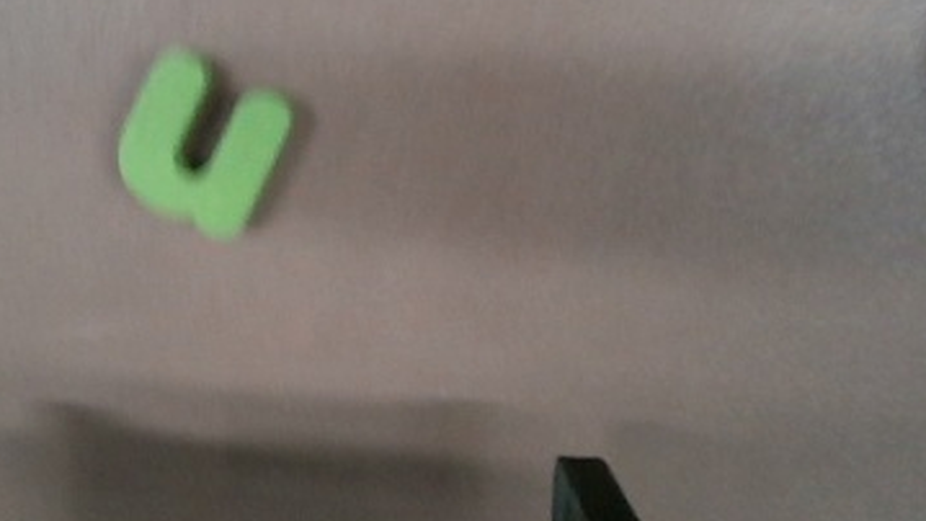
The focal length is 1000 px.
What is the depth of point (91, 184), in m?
0.166
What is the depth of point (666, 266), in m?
0.161
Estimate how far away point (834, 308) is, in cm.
16.0
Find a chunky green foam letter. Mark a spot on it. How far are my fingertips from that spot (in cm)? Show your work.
Where the fingertips would meet: pixel (260, 502), depth ≈ 16.4 cm
Chunky green foam letter: pixel (215, 192), depth ≈ 15.7 cm
Forward = object depth - fingertip depth = 15.7 - 16.4 = -0.7 cm
Right of the fingertips ≈ -0.6 cm
Down from the fingertips ≈ -5.2 cm
Distance = √(forward² + right² + down²) = √((-0.7)² + (-0.6)² + (-5.2)²) = 5.3 cm
